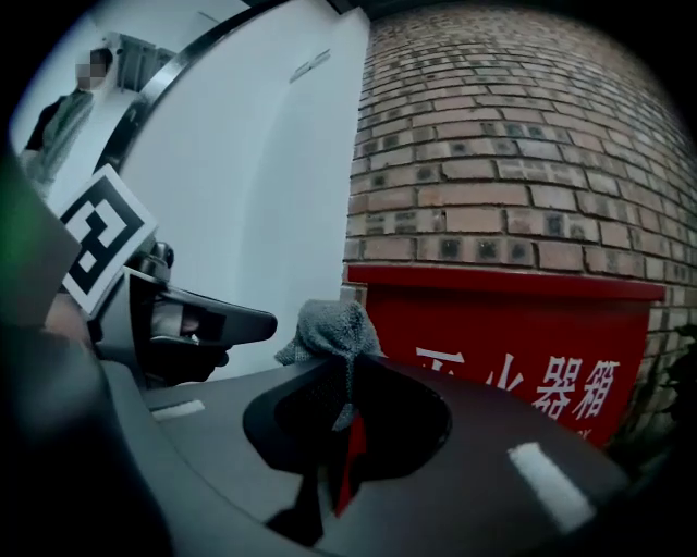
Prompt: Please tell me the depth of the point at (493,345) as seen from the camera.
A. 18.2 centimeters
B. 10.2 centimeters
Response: B

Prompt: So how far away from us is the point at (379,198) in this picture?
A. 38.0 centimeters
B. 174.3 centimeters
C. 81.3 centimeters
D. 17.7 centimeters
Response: A

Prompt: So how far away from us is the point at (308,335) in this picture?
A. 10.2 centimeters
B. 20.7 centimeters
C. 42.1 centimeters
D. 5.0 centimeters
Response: A

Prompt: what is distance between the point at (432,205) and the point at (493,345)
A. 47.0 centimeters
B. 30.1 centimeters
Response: B

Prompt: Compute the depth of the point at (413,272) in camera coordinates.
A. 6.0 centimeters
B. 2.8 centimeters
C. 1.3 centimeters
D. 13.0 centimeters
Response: D

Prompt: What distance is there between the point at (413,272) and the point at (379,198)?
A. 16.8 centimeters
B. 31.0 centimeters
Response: B

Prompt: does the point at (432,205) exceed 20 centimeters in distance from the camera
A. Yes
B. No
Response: A

